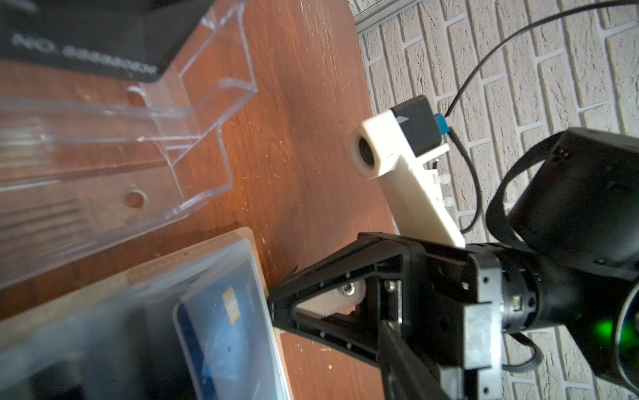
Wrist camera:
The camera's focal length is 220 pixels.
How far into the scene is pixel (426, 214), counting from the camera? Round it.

about 13 cm

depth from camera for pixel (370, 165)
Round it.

about 14 cm

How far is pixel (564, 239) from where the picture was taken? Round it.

about 12 cm

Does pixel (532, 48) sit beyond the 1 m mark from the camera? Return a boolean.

false

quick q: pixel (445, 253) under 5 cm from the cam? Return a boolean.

false

